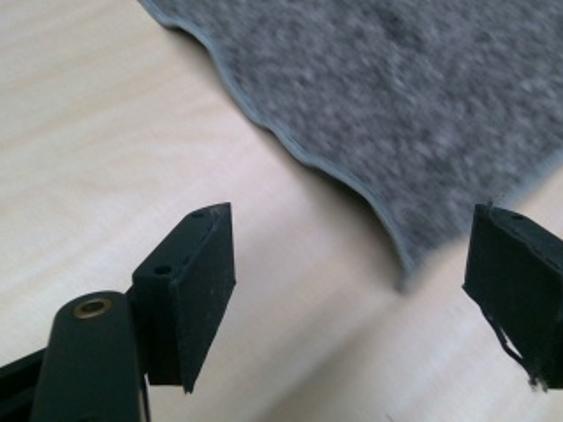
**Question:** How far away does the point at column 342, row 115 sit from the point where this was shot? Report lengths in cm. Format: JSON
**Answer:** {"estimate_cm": 18.4}

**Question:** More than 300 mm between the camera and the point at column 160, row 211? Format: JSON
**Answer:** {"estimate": false}

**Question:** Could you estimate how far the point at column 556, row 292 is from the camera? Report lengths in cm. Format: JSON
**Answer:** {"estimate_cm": 6.4}

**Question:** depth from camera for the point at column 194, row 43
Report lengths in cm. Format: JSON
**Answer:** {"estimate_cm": 20.7}

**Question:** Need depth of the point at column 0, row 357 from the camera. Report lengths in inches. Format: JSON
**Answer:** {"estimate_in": 5.2}

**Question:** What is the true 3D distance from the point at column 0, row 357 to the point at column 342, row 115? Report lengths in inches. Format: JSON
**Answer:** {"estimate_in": 6.4}

